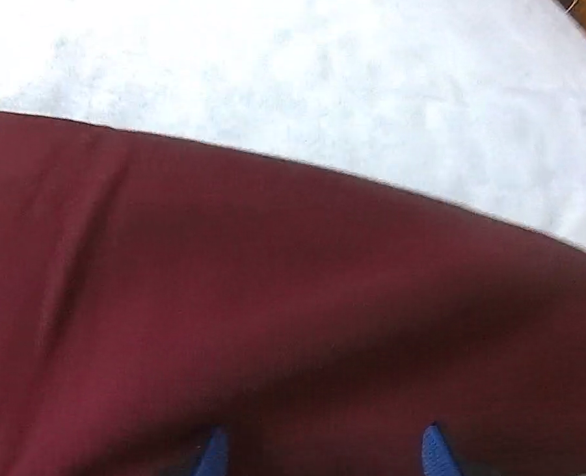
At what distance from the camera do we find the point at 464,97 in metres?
0.277

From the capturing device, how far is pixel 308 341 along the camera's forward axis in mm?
138

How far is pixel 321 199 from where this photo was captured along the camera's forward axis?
17.7cm

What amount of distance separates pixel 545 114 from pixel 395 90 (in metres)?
0.169

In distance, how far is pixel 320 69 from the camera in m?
0.250

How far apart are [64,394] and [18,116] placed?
152mm

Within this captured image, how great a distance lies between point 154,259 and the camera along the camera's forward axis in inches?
5.80

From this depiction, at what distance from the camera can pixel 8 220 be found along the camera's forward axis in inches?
5.56

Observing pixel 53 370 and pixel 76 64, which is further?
pixel 76 64

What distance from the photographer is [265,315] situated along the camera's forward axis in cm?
14.2

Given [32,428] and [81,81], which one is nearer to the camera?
[32,428]

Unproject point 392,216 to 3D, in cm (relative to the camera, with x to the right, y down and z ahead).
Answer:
(4.5, -1.1, 18.1)

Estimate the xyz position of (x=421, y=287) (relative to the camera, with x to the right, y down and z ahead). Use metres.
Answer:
(0.053, 0.019, 0.157)

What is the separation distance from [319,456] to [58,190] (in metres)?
0.153

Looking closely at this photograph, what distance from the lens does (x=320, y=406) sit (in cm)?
13.3

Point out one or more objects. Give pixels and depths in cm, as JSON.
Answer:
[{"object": "maroon pants", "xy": [209, 299], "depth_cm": 14.2}, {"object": "white bed", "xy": [293, 26], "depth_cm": 27.8}]

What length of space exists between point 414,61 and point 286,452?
290 mm

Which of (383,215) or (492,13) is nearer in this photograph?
(383,215)
